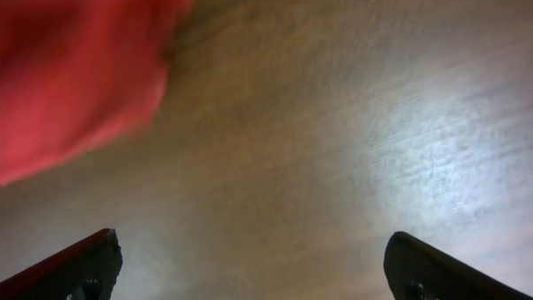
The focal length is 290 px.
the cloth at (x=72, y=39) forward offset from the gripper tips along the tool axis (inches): 4.8
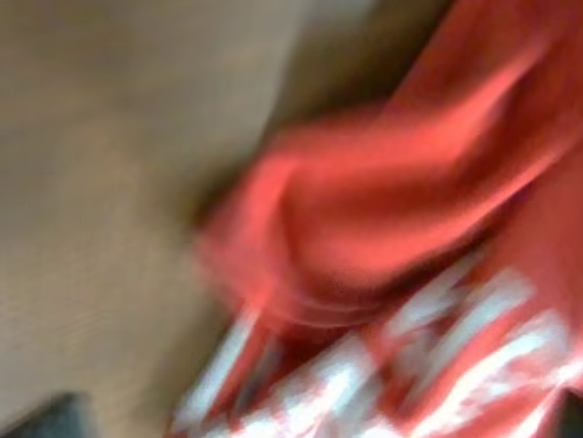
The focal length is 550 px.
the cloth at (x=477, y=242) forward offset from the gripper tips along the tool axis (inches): 2.2
